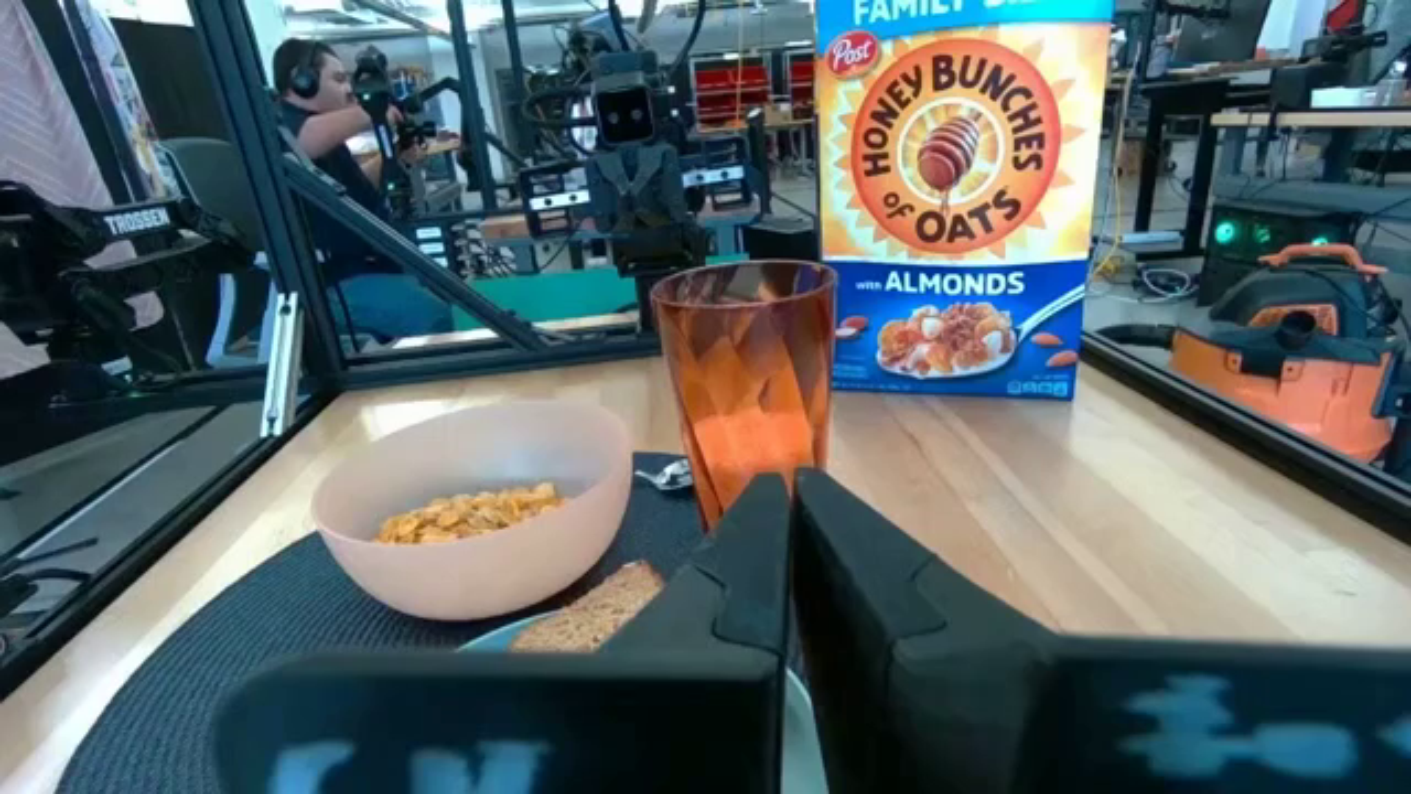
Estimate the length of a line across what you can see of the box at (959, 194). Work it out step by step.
Physical span ≈ 19.0 cm
Edges: (820, 189), (1091, 200)
Apparent span = √((1091 - 820)² + (200 - 189)²) = 271 px
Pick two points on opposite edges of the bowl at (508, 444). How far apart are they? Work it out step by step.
Physical span ≈ 14.3 cm
Edges: (339, 559), (630, 462)
Apparent span = √((630 - 339)² + (559 - 462)²) = 307 px
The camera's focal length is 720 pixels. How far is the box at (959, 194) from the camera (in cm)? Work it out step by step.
Distance = focal length · physical span / apparent span = 720 · 19.0 / 271 = 50.5 cm
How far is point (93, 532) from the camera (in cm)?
51.2
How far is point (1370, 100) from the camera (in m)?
2.971
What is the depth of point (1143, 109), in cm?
375.4
